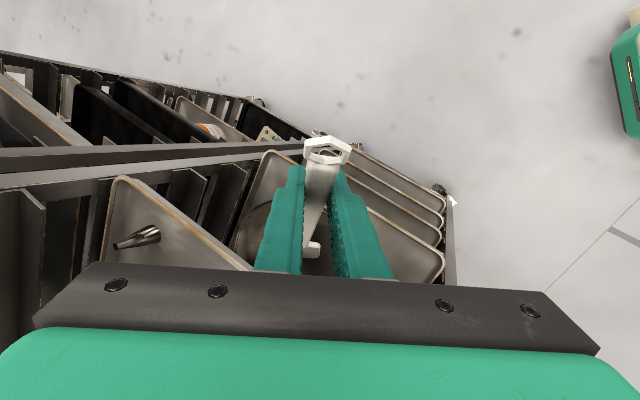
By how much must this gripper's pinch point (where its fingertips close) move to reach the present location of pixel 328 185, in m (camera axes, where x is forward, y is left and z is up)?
(-0.043, -0.008, -0.005)

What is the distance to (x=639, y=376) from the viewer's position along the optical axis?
1089 millimetres

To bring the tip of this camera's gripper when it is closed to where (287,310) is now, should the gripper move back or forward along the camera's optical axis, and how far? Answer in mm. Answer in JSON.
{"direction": "back", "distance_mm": 141}

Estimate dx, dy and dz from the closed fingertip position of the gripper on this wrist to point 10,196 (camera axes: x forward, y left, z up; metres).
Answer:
(0.051, 0.282, -0.010)

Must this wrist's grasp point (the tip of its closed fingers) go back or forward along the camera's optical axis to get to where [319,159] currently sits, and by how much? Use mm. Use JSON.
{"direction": "back", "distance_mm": 62}

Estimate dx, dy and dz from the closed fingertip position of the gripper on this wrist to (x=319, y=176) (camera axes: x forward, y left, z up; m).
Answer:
(-0.053, -0.003, 0.000)

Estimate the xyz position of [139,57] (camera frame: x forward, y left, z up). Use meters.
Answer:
(1.828, 1.173, 0.926)

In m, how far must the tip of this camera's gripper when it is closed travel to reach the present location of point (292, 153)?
0.542

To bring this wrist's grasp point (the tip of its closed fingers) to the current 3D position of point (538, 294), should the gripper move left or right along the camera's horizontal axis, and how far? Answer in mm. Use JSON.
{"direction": "right", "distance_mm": 67}

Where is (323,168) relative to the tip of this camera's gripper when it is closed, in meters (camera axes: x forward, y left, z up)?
(-0.060, -0.005, 0.003)

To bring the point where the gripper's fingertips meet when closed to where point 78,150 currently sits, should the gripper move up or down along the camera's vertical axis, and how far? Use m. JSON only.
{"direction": "up", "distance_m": 0.063}

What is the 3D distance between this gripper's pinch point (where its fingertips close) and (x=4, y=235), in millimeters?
313

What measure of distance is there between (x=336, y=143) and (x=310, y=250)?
26.4 cm

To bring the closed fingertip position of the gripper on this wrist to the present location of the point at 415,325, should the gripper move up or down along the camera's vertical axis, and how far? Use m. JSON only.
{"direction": "down", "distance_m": 0.043}

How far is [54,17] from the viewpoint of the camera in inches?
82.61

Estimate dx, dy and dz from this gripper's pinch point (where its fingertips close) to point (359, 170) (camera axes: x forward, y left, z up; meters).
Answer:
(0.614, -0.118, 0.073)

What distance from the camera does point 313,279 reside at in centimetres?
7.8

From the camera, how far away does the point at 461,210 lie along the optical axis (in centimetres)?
122.9
